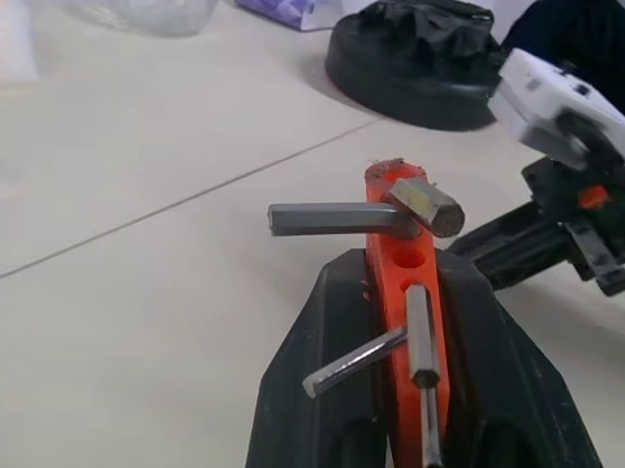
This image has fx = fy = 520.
**Question:** Find the distance between the hex key holder at pixel 402,391 and the camera. Reply in plain English.
**Answer:** The distance between the lens and the hex key holder at pixel 402,391 is 6.2 cm.

**Question:** If you measured straight from the hex key holder at pixel 402,391 to the surface at 236,265 with a ruler, what would you get? Reply in plain English.
**Answer:** The distance from the hex key holder at pixel 402,391 to the surface at 236,265 is 19.5 cm.

**Question:** Okay, the surface at 486,25 versus the surface at 389,164: which one's closer to the camera? Reply in plain English.
**Answer:** The surface at 486,25 and the surface at 389,164 differ in depth, and the closer of them is the surface at 389,164.

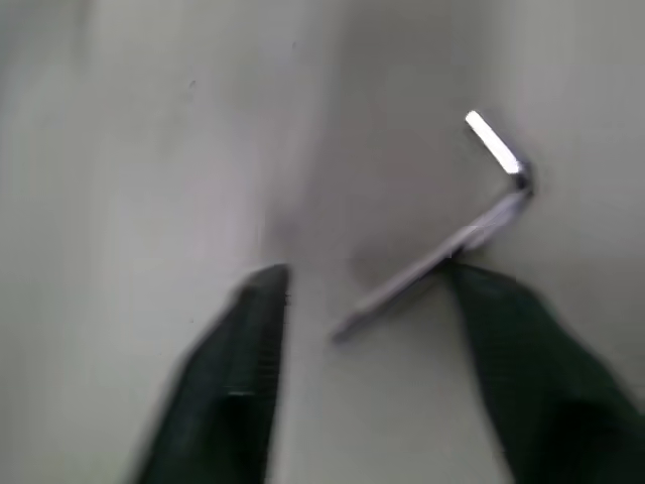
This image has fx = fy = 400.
**Question:** Find the distance between the loose hex key at pixel 488,223 and the camera. Reply in plain English.
**Answer:** The distance between the lens and the loose hex key at pixel 488,223 is 9.2 cm.

**Question:** If you measured straight from the surface at 532,146 to the loose hex key at pixel 488,223 with a ruler, what would you get? Reply in plain English.
**Answer:** The distance from the surface at 532,146 to the loose hex key at pixel 488,223 is 2.0 cm.

